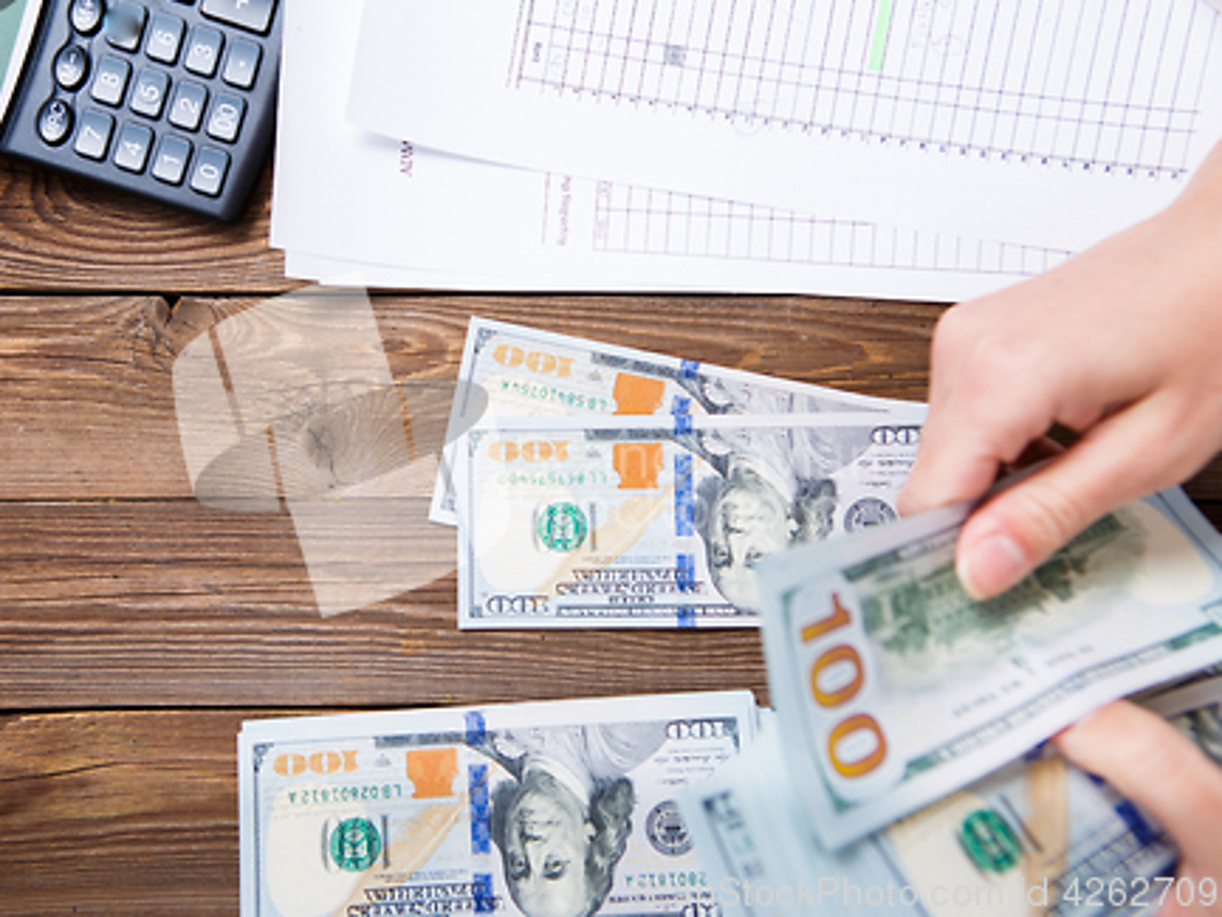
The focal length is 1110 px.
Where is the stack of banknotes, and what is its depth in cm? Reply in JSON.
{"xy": [647, 483], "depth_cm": 36.0}
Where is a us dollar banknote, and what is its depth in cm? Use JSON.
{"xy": [605, 390], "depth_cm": 35.9}
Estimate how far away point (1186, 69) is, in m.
0.348
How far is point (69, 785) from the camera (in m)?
0.355
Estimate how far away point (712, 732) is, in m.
0.350
